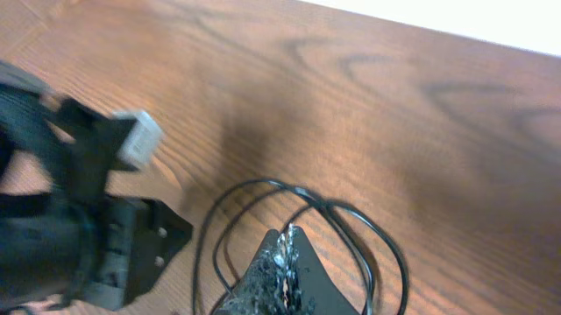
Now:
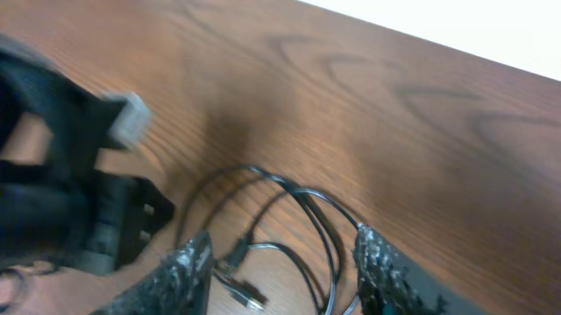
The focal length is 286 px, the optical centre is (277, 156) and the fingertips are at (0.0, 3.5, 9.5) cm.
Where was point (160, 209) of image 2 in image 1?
[175, 231]
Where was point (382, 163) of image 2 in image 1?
[413, 168]
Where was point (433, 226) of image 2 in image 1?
[475, 237]
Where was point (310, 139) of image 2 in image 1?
[333, 146]
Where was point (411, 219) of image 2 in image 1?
[449, 230]
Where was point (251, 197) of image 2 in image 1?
[271, 211]
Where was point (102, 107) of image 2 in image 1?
[112, 126]
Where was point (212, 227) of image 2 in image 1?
[231, 245]
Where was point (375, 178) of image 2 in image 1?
[406, 185]
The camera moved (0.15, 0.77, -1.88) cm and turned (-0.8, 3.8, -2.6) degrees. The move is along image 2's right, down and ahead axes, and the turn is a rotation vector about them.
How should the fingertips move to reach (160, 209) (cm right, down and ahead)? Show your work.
Match in image 1: (175, 231)
Lens distortion: small
Without the rotation = (175, 231) rotated by (0.8, -3.8, 2.6) degrees = (150, 223)
Shift in y = 223 - 209 = 14 px
Pixels from centre = 223 - 156 = 67 px
Depth = (focal length * move down - pixels from centre * move ahead) / shift = (286 * 0.77 - 67 * (-1.88)) / 14 = (220.22 - (-125.96)) / 14 = 346.18 / 14 = 24.7 cm
Right of the camera ~ -10.2 cm
Down from the camera ~ 4.7 cm
Offset = (right, down, depth) - fingertips = (-10.2, 4.7, 24.7) - (0.0, 3.5, 9.5) = (-10.2, 1.2, 15.2) cm
Between the fingers? no
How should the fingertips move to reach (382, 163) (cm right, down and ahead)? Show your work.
Match in image 1: (413, 168)
Lens distortion: small
Without the rotation = (413, 168) rotated by (0.8, -3.8, 2.6) degrees = (390, 169)
Shift in x = 390 - 382 = 8 px, too small to triangulate
Estimated depth ~ 32.8 cm
Right of the camera = (x - centre x) * depth / focal length = (382 - 277) * 32.8 / 286 = 12.0 cm
Down from the camera = (y - centre y) * depth / focal length = (163 - 156) * 32.8 / 286 = 0.8 cm
Offset = (right, down, depth) - fingertips = (12.0, 0.8, 32.8) - (0.0, 3.5, 9.5) = (12.0, -2.7, 23.3) cm
Between the fingers? no
